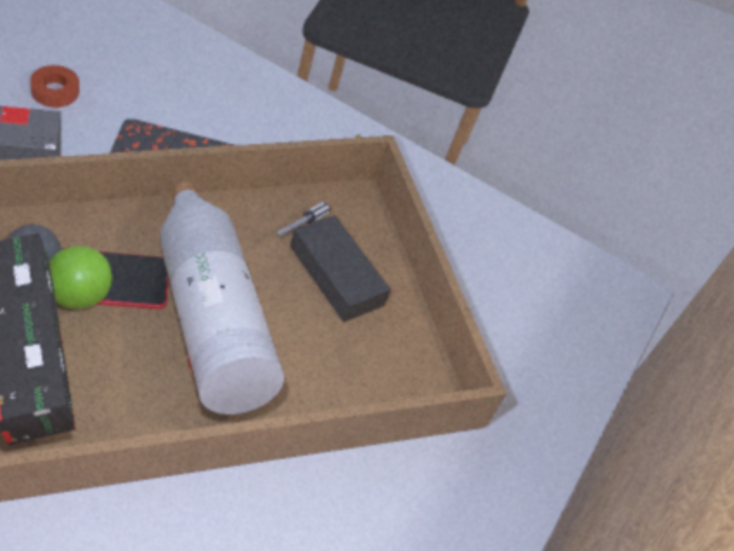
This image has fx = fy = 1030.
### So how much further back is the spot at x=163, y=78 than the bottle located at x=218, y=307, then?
The depth offset of the spot at x=163, y=78 relative to the bottle located at x=218, y=307 is 0.39 metres.

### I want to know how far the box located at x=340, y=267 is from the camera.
Along the camera's viewing axis, the box located at x=340, y=267 is 1.25 metres out.

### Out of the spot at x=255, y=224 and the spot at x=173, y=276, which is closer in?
For the spot at x=255, y=224 versus the spot at x=173, y=276, closer to the camera is the spot at x=173, y=276.

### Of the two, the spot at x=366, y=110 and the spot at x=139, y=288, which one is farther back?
Looking at the spot at x=366, y=110 and the spot at x=139, y=288, the one further back is the spot at x=366, y=110.

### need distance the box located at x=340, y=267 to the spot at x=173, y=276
A straight line from the box located at x=340, y=267 to the spot at x=173, y=276 would be 0.22 metres long.

